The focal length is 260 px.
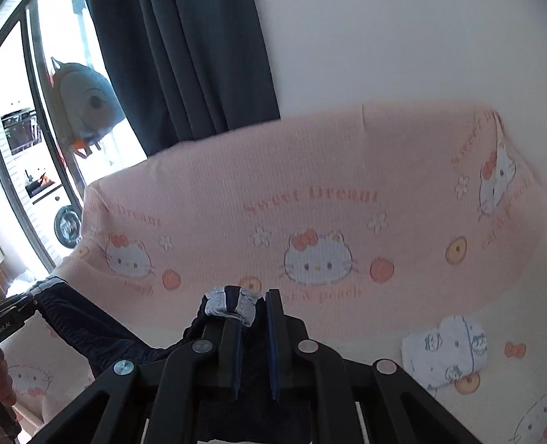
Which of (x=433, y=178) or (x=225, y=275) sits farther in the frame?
(x=225, y=275)

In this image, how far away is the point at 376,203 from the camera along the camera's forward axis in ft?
1.849

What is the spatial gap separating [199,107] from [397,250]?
0.613m

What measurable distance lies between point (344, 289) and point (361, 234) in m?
0.142

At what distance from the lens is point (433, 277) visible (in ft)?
1.797

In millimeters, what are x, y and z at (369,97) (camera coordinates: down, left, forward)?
(-293, -230, 523)

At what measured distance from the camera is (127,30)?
480mm

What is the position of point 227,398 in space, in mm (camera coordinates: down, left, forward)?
(53, 13, 62)

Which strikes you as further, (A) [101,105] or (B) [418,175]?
(A) [101,105]

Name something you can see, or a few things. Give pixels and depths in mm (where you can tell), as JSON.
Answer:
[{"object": "navy cloth", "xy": [96, 330]}, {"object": "folded pale blue printed garment", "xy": [446, 351], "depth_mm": 353}]

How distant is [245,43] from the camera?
1.617ft

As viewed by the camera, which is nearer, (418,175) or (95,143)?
(418,175)

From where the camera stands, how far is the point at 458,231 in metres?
0.506

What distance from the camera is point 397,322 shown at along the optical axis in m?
0.482

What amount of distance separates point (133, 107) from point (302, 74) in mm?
453

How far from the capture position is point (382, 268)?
24.17 inches

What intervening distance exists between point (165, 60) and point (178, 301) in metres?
0.671

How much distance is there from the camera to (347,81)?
20.29 inches
